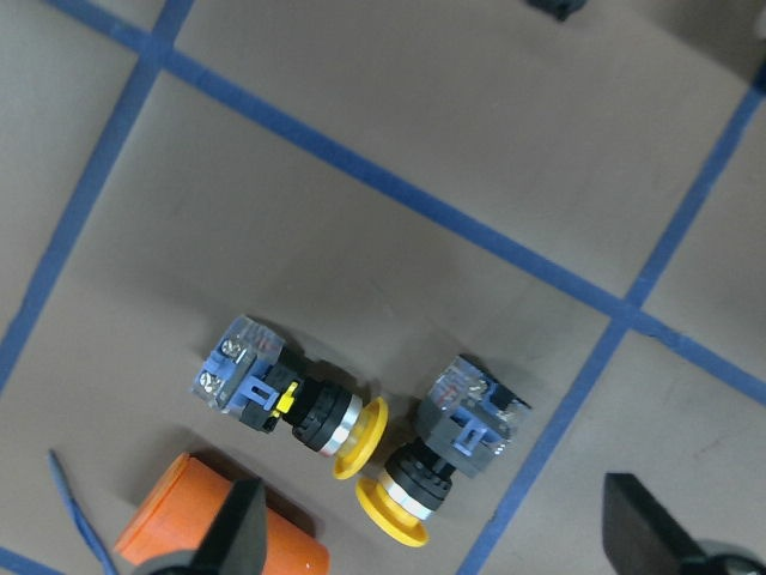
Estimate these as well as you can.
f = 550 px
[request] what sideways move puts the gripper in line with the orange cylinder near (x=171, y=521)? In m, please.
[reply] left by 0.097
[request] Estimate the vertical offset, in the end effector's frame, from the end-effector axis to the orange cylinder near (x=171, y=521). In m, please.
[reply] down by 0.040
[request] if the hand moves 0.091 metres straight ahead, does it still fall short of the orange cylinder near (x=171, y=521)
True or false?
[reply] False.
